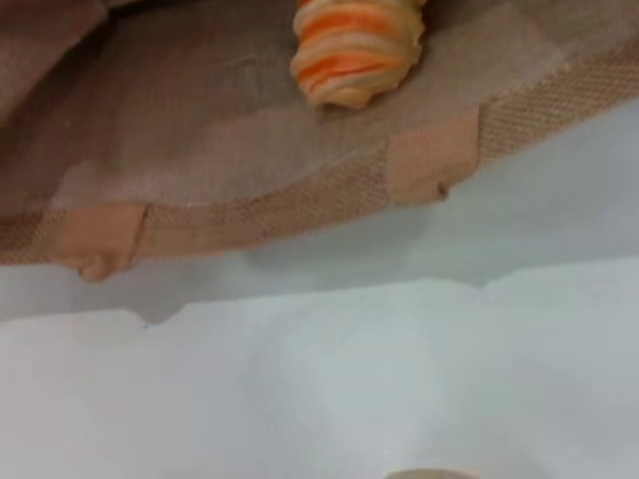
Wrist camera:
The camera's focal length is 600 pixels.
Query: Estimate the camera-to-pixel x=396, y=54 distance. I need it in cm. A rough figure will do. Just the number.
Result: 27
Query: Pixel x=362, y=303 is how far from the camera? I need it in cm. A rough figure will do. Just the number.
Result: 26
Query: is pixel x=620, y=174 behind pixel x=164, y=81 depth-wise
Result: No.
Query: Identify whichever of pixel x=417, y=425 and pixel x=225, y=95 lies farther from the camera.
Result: pixel x=225, y=95
